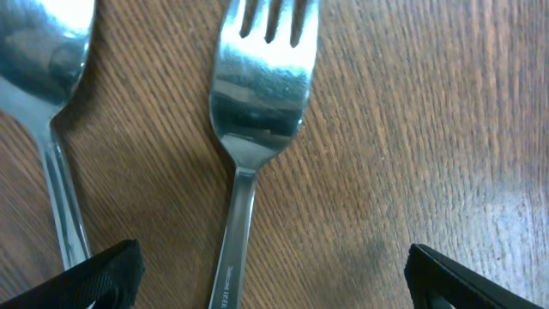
In this image, the silver spoon at (45, 25) sits on the gripper's left.
The remaining forward travel before the fingers are even with the silver spoon at (45, 25) is 1.2 centimetres.
